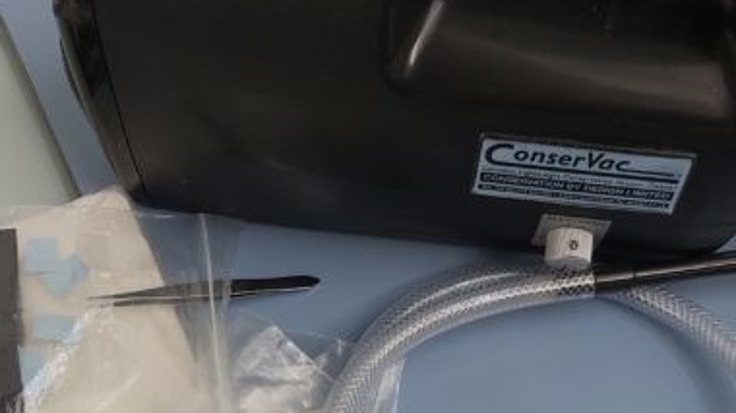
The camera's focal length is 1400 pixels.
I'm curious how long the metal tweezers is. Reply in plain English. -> Around 5 inches, longest side.
